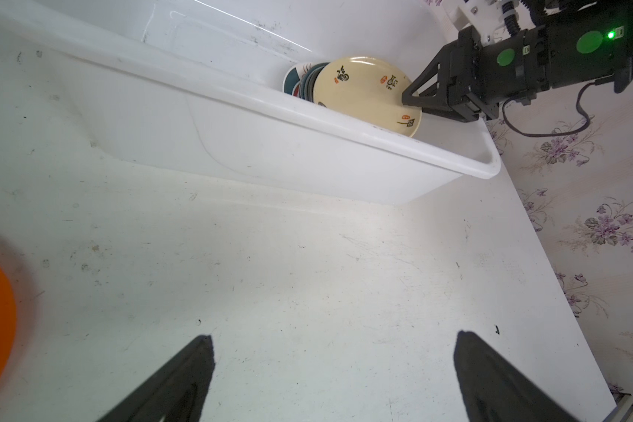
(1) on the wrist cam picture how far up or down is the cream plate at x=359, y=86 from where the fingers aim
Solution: up by 68 millimetres
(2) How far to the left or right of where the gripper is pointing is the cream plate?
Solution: right by 32 millimetres
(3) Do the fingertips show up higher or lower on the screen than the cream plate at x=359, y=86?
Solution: lower
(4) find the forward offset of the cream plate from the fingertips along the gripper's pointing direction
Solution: approx. 328 millimetres
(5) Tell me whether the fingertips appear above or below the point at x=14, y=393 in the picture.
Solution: above
